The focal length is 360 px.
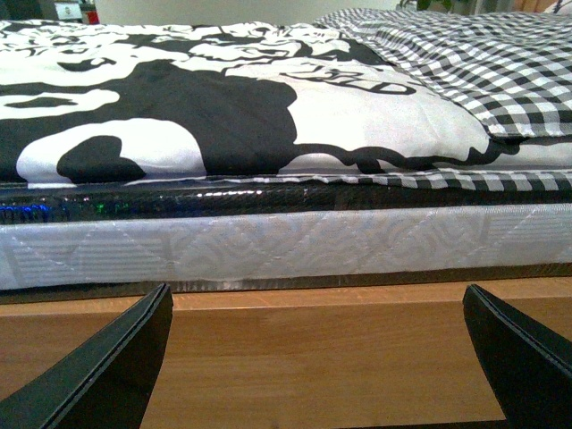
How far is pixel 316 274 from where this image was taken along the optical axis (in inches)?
10.62

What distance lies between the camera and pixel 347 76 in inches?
14.78

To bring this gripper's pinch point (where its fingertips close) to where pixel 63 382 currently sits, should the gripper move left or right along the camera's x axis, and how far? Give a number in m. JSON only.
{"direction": "left", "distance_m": 0.048}

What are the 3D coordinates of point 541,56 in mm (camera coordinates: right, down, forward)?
(254, -161, 350)

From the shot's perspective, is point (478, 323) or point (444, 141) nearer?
point (478, 323)

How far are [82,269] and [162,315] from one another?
0.627 ft

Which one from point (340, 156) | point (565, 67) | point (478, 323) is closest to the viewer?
point (478, 323)

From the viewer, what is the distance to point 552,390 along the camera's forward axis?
0.231 ft

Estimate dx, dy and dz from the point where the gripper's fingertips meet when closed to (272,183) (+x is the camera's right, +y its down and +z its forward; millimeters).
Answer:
(-17, -46, 140)

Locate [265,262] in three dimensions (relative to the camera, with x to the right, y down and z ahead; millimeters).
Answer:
(-14, 32, 260)

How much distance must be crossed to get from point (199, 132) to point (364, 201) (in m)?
0.127

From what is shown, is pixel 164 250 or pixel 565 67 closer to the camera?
pixel 164 250

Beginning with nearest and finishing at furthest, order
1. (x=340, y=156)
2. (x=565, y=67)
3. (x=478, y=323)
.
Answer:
(x=478, y=323) → (x=340, y=156) → (x=565, y=67)

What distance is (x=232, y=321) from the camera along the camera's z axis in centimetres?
25.5

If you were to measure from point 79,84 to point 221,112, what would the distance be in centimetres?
18.4

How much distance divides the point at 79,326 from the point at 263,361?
137 mm

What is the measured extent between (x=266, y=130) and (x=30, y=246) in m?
0.180

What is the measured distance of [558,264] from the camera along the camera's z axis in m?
0.279

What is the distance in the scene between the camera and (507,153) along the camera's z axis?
0.264 metres

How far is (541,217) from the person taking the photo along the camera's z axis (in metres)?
0.258

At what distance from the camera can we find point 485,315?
0.089 metres

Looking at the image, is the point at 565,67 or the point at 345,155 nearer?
the point at 345,155

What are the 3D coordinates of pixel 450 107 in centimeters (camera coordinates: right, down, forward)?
(13.6, -9.1, 29.2)

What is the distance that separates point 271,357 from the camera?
0.276m

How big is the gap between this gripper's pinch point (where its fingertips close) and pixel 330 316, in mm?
170

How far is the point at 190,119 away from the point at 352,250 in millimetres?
157

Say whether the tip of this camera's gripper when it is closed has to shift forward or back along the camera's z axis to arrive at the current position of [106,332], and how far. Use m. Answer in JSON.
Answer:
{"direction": "back", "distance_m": 0.025}
